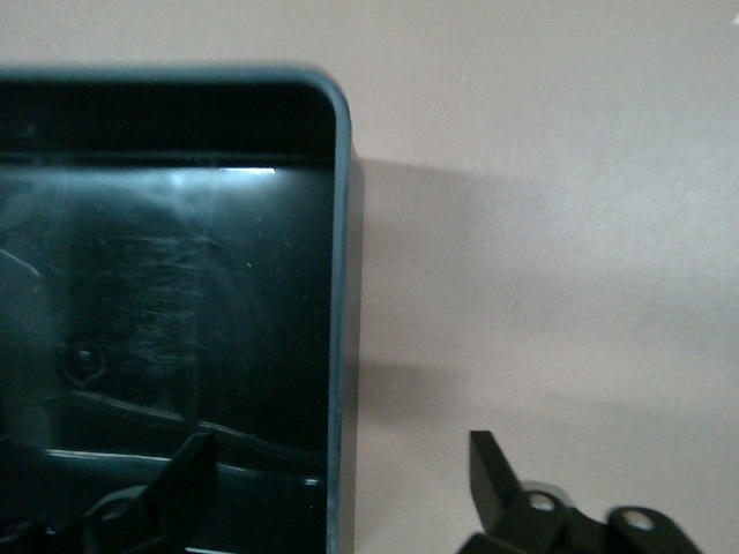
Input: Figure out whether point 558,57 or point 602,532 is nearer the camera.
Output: Point 602,532
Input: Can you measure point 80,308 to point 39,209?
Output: 6.0 cm
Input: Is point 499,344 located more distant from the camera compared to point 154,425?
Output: No
